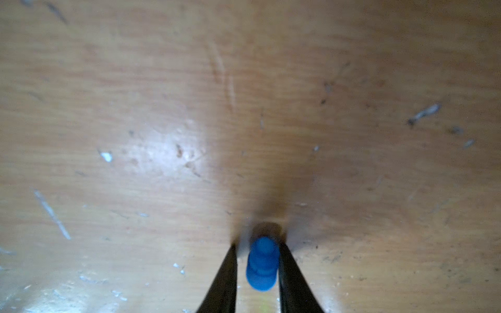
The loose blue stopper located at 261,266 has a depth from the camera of 7.5 centimeters.
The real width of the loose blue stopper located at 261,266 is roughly 1.4 centimeters.
